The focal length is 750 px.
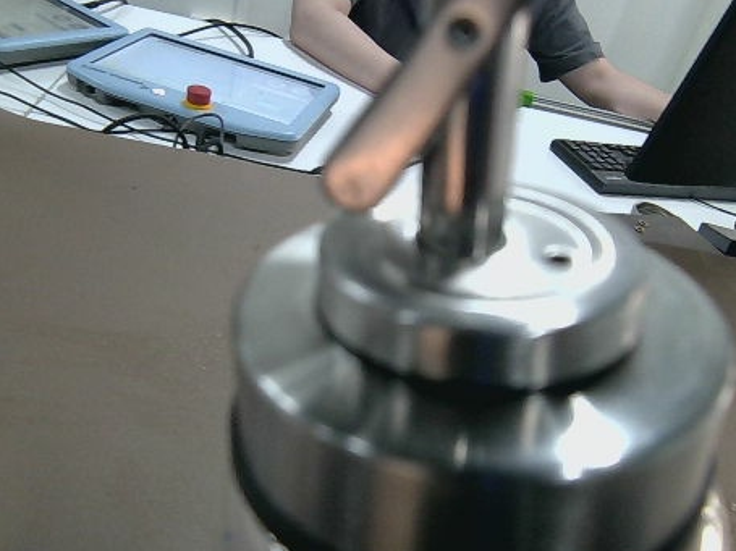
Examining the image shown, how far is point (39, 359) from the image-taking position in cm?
38.9

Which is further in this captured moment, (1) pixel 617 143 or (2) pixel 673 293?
(1) pixel 617 143

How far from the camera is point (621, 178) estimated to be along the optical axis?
3.380ft

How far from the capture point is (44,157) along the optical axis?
553 millimetres

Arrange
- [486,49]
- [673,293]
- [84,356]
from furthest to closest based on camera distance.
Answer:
[84,356] → [673,293] → [486,49]

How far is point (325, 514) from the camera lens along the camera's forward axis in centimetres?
15.3

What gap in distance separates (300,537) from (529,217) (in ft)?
0.289

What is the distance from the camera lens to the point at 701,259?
0.682 m

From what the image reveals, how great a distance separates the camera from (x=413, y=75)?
137 millimetres

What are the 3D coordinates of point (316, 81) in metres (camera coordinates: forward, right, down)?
(1.014, -0.071, -0.265)

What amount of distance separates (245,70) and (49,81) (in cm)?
24.9

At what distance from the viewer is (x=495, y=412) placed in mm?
149

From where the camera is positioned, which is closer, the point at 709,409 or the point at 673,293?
the point at 709,409

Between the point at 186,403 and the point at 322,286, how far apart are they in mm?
248

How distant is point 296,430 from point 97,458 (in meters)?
0.233

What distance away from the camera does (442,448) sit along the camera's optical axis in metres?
0.143

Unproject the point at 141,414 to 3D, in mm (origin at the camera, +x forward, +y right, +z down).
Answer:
(375, -113, 70)

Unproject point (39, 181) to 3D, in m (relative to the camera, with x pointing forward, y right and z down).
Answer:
(0.525, -0.232, -0.066)

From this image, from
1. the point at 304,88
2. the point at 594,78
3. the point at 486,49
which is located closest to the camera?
the point at 486,49

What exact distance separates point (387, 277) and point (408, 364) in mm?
19

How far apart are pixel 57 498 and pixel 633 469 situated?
0.265 meters

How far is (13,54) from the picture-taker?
2.915 ft

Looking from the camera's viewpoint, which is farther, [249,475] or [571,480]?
[249,475]
